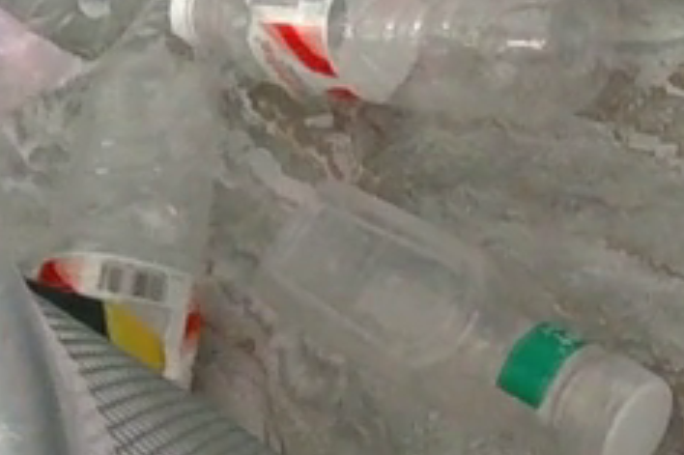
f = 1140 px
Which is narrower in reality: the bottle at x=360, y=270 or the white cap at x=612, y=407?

white cap

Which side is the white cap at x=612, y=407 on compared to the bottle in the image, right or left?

right

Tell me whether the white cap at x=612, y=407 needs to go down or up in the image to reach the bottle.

up

